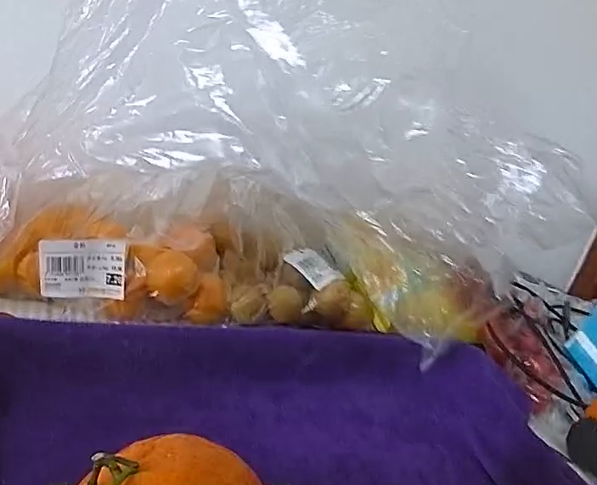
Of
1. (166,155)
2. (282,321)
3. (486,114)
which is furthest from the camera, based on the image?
(282,321)

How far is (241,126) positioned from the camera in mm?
167

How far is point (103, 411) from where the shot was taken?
0.771ft

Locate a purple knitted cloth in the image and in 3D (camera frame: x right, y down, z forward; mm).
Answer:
[177,386], at (-63, 76, 263)

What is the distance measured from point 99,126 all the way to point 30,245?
0.478ft

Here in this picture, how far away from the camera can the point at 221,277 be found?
0.34m

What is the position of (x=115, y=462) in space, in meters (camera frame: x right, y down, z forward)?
(-0.034, 0.041, 0.086)

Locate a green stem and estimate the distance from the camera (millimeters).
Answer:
(113, 466), 85 millimeters

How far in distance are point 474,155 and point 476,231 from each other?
0.120 ft

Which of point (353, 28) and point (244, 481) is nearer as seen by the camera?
point (244, 481)

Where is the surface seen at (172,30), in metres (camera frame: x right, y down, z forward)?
(-0.040, -0.079, 0.176)

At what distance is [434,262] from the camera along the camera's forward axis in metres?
0.30

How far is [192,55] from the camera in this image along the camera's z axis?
0.17m

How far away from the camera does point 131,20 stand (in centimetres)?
19.0

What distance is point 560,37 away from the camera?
0.49 metres

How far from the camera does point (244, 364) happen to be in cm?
28.4

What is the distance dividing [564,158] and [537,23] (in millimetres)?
345

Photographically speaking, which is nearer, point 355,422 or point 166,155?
point 166,155

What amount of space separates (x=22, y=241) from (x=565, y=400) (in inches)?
15.72
